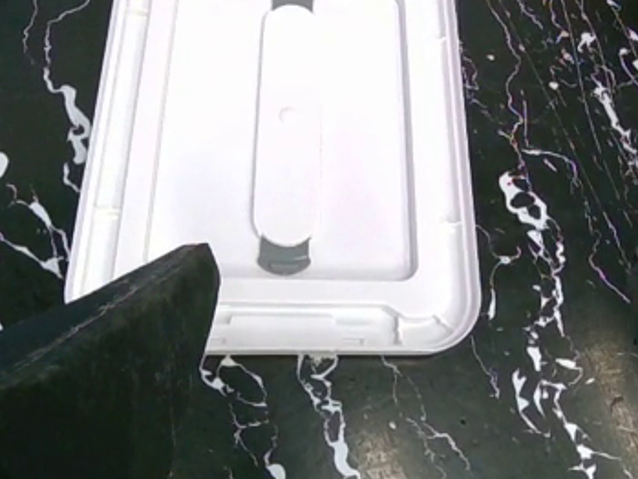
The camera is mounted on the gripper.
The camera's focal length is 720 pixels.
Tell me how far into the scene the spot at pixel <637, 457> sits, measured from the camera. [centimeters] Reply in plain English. 39.6 cm, roughly.
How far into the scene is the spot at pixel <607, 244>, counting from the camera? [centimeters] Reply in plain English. I'd say 44.1 cm.
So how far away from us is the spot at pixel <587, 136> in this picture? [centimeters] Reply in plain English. Around 46.8 cm.
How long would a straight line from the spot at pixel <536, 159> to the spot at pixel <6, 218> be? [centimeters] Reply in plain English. About 31.6 cm apart.
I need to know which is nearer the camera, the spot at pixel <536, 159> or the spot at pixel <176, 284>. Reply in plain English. Looks like the spot at pixel <176, 284>.
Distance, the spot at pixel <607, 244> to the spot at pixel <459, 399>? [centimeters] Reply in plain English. It comes to 14.3 cm.
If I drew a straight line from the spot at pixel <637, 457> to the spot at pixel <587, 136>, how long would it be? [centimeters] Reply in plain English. It comes to 20.9 cm.
